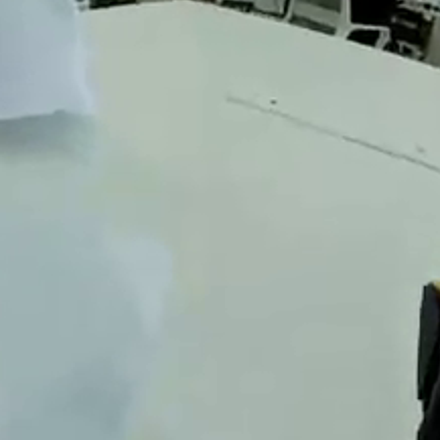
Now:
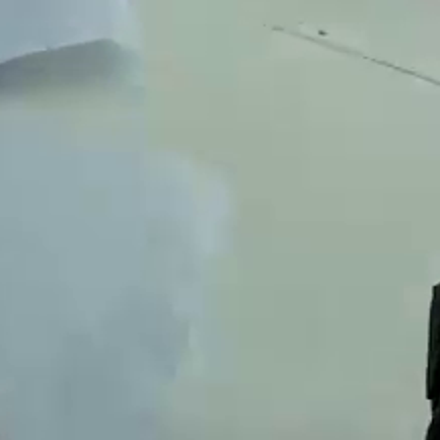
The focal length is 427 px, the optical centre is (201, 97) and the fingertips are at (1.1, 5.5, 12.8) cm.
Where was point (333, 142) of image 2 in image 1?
[278, 212]
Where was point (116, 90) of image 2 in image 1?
[75, 156]
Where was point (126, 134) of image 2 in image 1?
[82, 201]
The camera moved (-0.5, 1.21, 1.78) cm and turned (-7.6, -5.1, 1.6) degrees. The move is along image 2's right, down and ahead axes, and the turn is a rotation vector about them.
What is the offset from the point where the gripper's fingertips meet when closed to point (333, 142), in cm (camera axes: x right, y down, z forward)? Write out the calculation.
In image 1: (278, 212)
Lens distortion: too large to triangulate
Estimated depth ≈ 30.1 cm
Right of the camera ≈ 9.7 cm
Down from the camera ≈ 3.4 cm
Offset = (right, down, depth) − fingertips = (9.7, 3.4, 30.1) − (1.1, 5.5, 12.8) = (8.6, -2.1, 17.3) cm
Between the fingers? no
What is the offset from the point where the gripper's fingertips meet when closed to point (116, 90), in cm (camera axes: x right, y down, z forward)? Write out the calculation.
In image 1: (75, 156)
Lens distortion: too large to triangulate
Estimated depth ≈ 34.5 cm
Right of the camera = (x − centre x) × depth ÷ focal length = (116 − 201) × 34.5 ÷ 427 = -6.9 cm
Down from the camera = (y − centre y) × depth ÷ focal length = (90 − 97) × 34.5 ÷ 427 = -0.6 cm
Offset = (right, down, depth) − fingertips = (-6.9, -0.6, 34.5) − (1.1, 5.5, 12.8) = (-8.0, -6.1, 21.7) cm
Between the fingers? no
